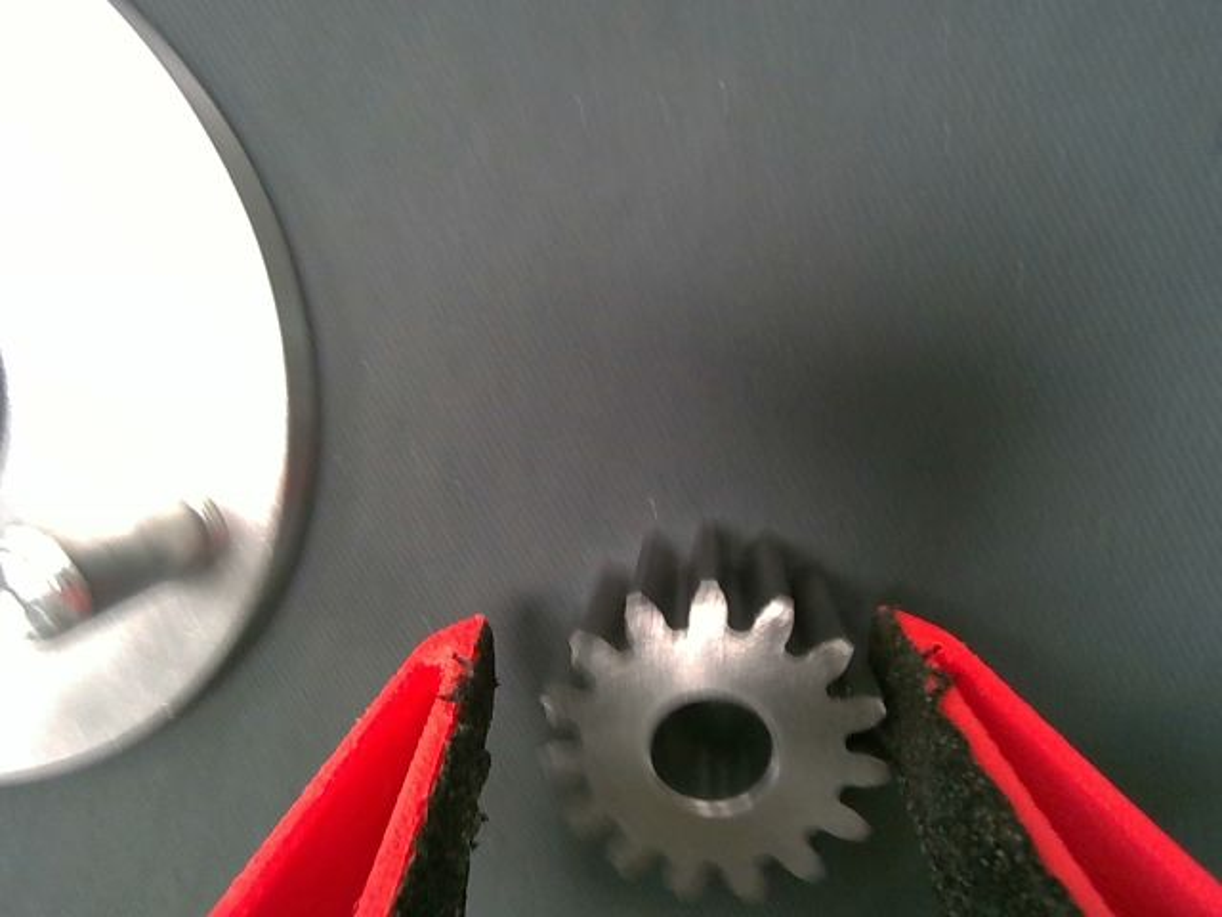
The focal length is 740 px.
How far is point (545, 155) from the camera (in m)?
0.097
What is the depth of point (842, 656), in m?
0.083
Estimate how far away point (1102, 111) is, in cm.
8.9
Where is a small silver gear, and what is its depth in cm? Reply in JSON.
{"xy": [669, 669], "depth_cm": 8.5}
